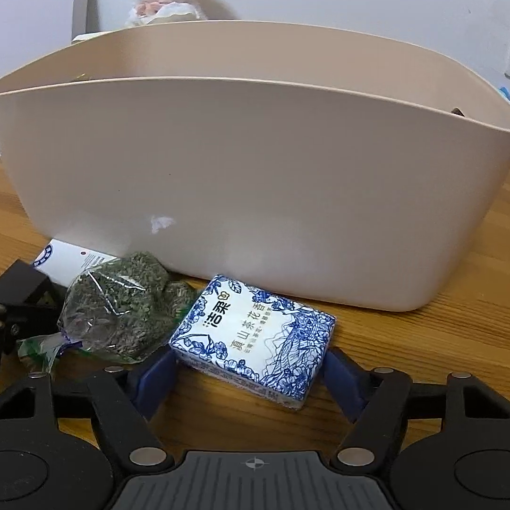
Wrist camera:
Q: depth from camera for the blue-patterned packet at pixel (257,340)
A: around 0.147 meters
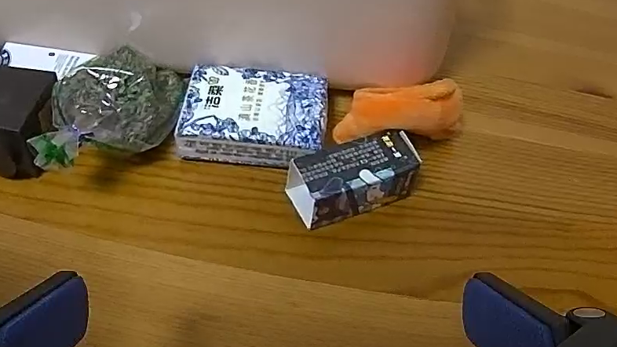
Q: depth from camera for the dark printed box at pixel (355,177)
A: around 0.231 meters
